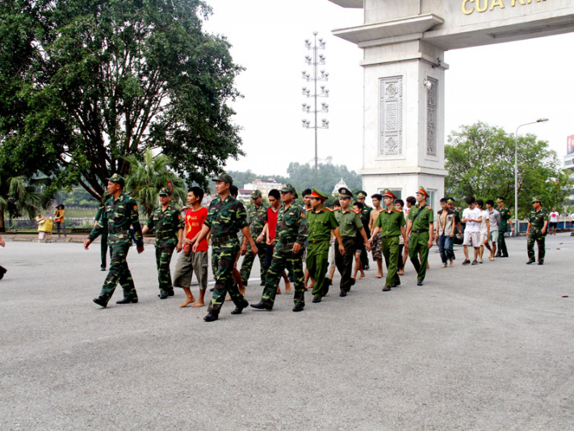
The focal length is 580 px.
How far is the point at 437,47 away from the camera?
24120 mm

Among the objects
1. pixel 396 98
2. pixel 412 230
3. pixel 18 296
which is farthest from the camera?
pixel 396 98

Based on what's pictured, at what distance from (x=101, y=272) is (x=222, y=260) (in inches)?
264

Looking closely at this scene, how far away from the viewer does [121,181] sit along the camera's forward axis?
29.8ft

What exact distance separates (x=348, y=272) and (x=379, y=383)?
210 inches

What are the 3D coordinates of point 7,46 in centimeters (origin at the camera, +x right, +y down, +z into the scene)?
(-1249, -754, 2588)

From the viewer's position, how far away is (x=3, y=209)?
28.9 meters

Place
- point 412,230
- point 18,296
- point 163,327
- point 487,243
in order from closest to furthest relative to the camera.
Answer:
point 163,327 < point 18,296 < point 412,230 < point 487,243

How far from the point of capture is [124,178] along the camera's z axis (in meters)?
27.4

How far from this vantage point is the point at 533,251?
16.0 metres

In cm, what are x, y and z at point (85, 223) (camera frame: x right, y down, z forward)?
(-1926, 77, 5537)

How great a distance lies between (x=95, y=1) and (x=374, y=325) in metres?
24.9

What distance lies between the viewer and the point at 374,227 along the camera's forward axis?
11.9 m

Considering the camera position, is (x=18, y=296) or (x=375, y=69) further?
(x=375, y=69)

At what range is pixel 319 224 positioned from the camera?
350 inches

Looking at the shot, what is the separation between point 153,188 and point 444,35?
45.0ft

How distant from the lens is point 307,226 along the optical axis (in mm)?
9187

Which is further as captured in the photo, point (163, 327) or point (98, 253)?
point (98, 253)

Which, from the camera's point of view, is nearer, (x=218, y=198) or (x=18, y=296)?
(x=218, y=198)

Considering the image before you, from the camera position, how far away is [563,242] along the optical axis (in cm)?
2877

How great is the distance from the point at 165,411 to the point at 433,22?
2103 cm

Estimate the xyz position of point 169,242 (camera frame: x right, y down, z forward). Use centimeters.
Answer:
(-187, 44, 926)

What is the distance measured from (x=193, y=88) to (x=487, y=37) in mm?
13312
